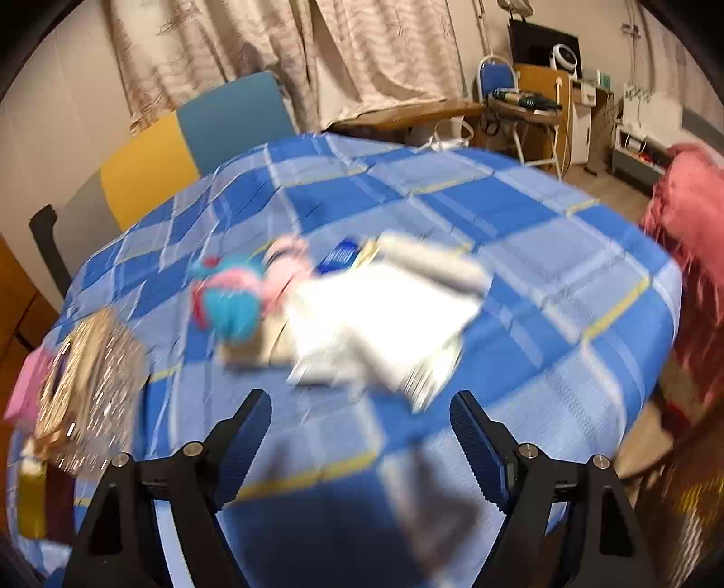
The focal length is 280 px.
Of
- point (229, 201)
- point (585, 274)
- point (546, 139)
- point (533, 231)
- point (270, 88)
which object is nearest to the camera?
point (585, 274)

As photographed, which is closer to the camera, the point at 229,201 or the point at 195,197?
the point at 229,201

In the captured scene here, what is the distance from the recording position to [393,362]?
0.169 m

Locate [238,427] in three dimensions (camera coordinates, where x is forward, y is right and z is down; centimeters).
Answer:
(8.4, -4.2, 3.8)

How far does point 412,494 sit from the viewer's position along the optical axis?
14.1 centimetres

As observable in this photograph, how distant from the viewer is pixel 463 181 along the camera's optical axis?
39.0cm

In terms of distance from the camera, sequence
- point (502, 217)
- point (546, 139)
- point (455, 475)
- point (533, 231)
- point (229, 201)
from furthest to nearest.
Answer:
point (546, 139)
point (229, 201)
point (502, 217)
point (533, 231)
point (455, 475)

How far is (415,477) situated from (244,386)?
16.1cm

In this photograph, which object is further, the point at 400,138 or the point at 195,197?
the point at 400,138

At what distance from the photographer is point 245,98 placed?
698mm

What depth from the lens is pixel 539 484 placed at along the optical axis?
5.4cm

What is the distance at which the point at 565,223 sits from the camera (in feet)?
0.906

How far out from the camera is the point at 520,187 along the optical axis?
0.352 meters

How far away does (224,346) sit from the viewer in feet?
0.752

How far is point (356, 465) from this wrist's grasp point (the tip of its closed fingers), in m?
0.069

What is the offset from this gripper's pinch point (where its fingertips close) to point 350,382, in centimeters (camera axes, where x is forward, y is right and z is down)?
(7.2, -0.8, 1.3)

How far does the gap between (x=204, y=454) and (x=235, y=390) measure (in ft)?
0.570

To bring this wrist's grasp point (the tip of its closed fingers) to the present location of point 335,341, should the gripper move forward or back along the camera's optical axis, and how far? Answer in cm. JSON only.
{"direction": "forward", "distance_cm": 5.7}

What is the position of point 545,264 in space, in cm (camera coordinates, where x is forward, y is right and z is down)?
(23.8, 19.3, -5.4)

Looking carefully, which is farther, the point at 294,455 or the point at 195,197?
the point at 195,197

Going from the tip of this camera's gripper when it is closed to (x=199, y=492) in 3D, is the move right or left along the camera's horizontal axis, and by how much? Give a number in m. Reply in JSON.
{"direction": "left", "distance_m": 0.042}

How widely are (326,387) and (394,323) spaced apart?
74mm

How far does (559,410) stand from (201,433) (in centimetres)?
28.6

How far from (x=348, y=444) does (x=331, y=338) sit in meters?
0.074

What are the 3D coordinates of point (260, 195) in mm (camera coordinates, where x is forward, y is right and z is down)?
(483, -194, -235)

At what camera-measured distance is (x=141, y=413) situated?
0.214 meters

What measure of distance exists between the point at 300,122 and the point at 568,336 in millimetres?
1138
